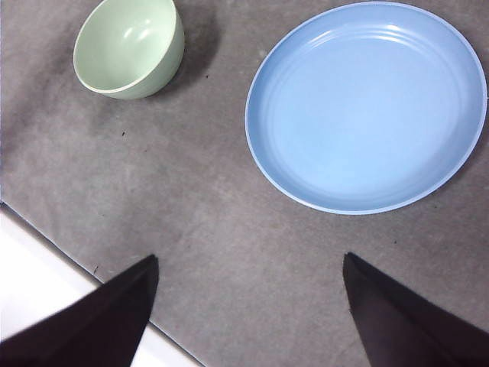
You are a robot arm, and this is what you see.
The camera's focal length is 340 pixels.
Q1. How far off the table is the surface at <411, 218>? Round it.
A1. 0 centimeters.

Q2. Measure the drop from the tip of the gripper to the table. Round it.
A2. 19 centimeters.

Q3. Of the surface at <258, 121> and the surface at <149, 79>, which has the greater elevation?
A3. The surface at <149, 79>.

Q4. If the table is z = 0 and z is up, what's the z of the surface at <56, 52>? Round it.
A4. 0 centimeters.

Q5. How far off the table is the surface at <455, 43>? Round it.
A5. 2 centimeters.

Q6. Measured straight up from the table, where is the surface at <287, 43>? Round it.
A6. 2 centimeters.

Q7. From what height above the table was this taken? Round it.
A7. 31 centimeters.

